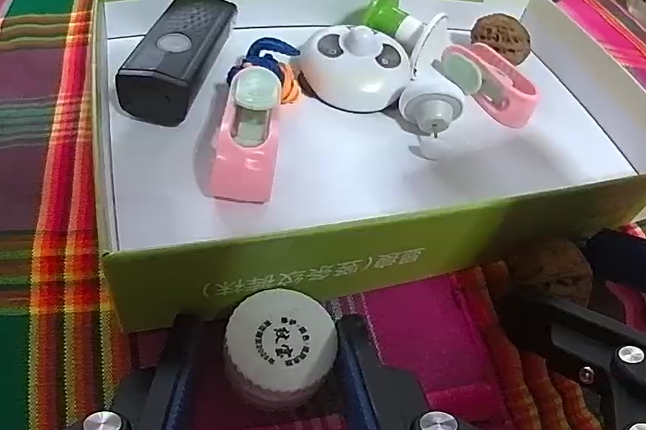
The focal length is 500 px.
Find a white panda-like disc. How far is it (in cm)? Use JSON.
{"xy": [354, 62], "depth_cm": 18.7}
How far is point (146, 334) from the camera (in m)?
0.127
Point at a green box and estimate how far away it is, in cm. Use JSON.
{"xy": [350, 228], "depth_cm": 11.1}
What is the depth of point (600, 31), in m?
0.317
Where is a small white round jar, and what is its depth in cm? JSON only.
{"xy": [281, 353], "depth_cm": 11.0}
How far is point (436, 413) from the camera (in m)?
0.080
